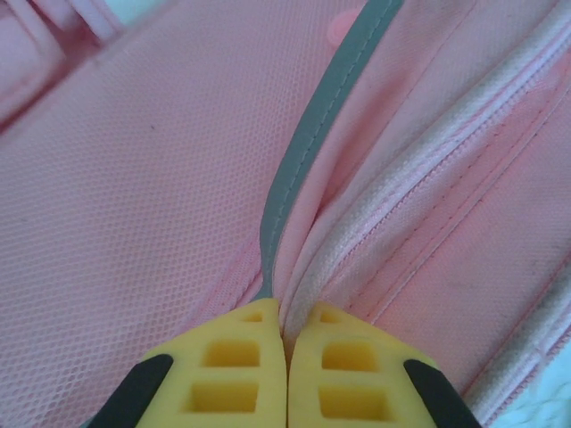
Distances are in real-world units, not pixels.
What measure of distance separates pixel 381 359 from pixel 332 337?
11mm

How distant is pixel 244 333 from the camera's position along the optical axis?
7.2 cm

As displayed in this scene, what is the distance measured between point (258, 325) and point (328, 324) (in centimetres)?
1.6

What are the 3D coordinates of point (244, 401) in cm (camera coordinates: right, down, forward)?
(-0.7, 3.2, 5.9)

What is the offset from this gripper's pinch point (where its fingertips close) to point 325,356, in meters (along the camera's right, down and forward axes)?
(0.007, -0.001, -0.024)

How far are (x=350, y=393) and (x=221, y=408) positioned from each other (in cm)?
2.2

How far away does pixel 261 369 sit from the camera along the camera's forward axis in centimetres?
6.0

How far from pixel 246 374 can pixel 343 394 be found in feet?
0.054

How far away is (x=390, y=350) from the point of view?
0.216ft

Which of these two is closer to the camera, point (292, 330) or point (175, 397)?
point (175, 397)

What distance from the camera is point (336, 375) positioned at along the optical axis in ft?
0.192

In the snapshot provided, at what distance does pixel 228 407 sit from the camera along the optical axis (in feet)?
0.197

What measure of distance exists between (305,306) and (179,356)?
0.028 metres

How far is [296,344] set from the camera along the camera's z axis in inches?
2.68

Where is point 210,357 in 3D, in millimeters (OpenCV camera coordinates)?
(-14, 28, 68)

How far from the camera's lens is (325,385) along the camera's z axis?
5.7 centimetres

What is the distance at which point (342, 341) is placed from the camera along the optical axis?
0.070m

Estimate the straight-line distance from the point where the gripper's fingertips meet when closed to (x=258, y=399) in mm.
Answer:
43

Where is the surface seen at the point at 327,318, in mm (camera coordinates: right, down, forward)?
(10, 24, 79)

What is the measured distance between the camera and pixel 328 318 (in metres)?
0.079

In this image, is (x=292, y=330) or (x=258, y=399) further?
(x=292, y=330)
